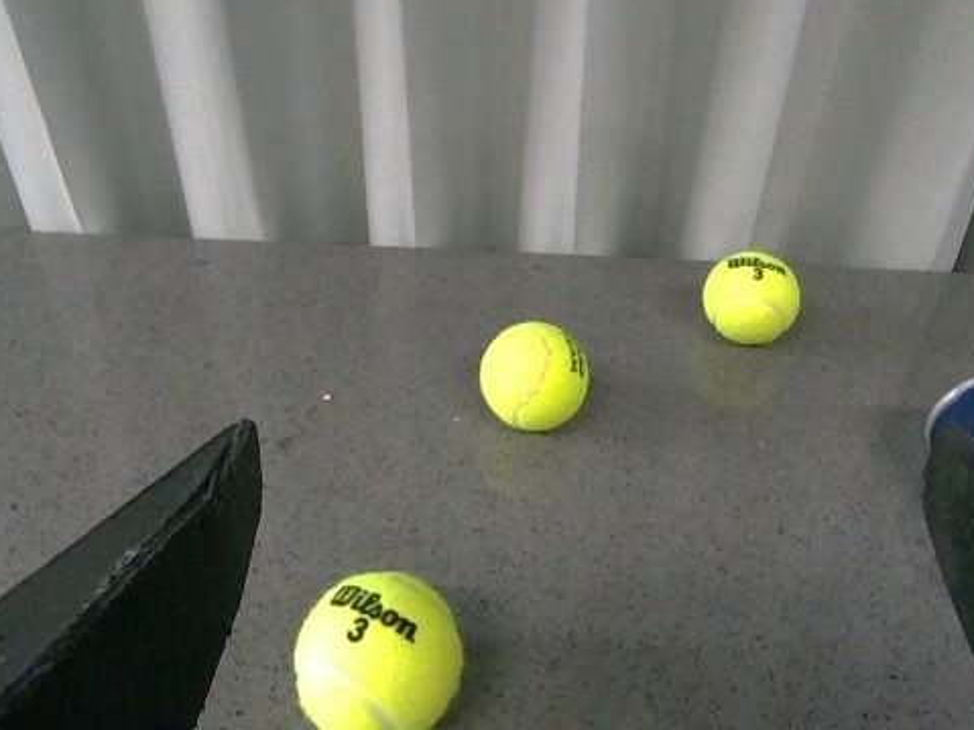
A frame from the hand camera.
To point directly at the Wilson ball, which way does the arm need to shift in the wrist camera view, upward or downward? down
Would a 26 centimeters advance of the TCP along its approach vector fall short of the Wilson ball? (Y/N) N
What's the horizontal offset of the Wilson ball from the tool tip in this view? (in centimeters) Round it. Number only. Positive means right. -6
